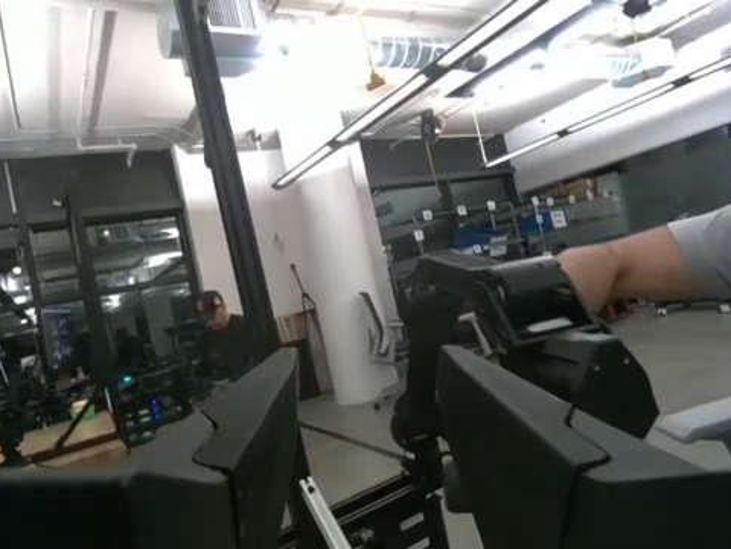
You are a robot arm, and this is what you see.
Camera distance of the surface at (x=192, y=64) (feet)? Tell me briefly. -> Looks like 2.4 ft.
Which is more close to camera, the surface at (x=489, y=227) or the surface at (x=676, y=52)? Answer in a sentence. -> The surface at (x=676, y=52) is the nearer one.
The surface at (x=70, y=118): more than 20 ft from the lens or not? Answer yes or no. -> no
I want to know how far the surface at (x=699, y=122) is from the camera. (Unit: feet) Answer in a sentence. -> The surface at (x=699, y=122) sits about 16.4 ft away.
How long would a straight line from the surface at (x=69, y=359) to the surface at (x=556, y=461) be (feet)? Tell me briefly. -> Around 10.6 ft, point to point.
